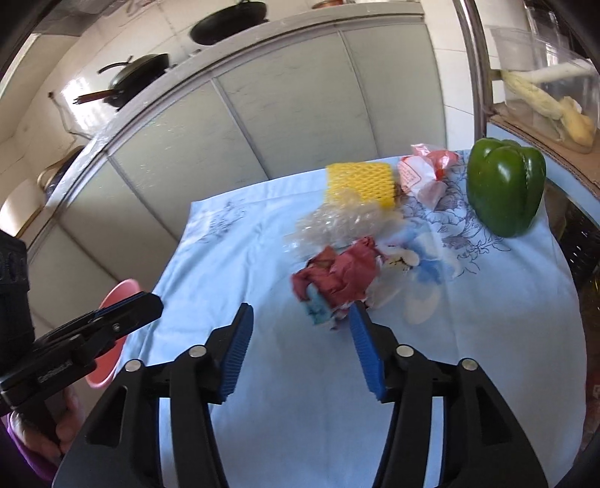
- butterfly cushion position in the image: not visible
